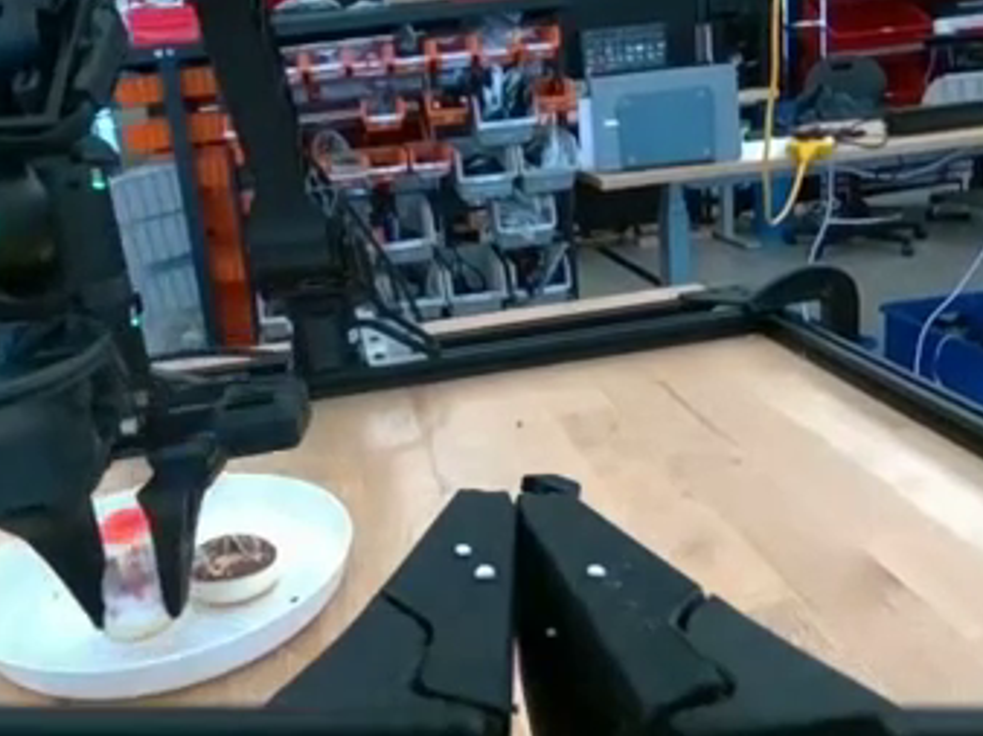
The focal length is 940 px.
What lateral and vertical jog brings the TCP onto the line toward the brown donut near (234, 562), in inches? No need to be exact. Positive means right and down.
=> (-4, 8)
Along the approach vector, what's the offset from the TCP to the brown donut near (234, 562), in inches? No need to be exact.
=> 12
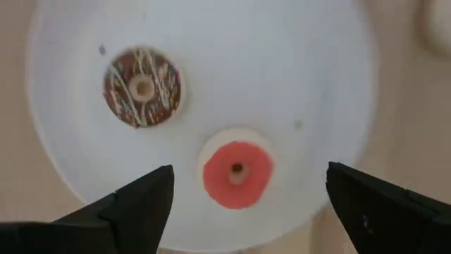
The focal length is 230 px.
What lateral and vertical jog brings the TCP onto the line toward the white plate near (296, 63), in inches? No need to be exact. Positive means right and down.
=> (1, -2)
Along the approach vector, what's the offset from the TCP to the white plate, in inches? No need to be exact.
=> 2
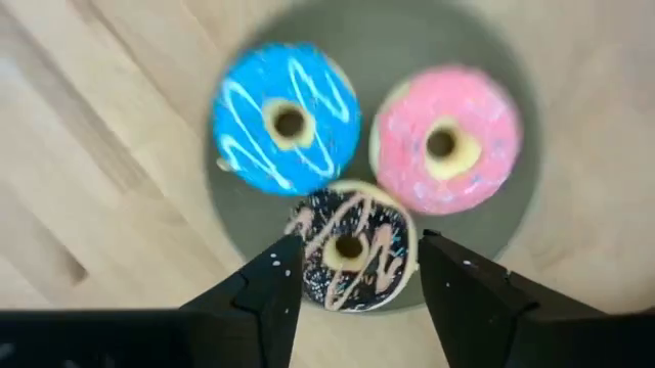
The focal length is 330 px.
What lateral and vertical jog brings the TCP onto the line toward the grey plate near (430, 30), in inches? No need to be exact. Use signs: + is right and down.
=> (2, -3)
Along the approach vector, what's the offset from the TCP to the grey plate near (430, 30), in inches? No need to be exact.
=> 4
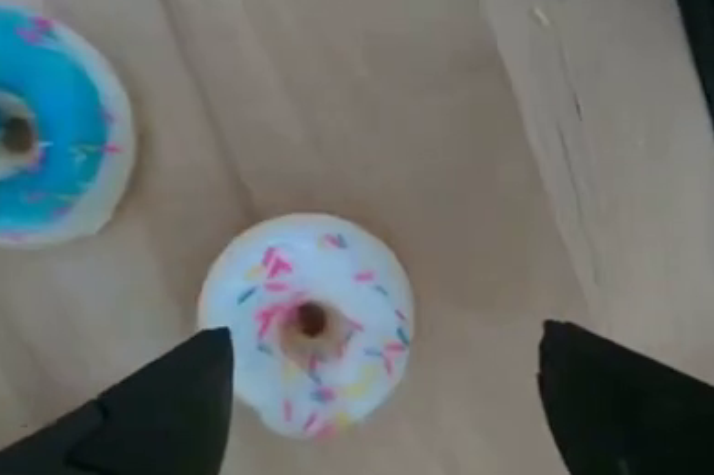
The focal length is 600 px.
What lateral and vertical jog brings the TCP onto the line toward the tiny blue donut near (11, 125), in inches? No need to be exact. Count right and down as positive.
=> (-3, -1)
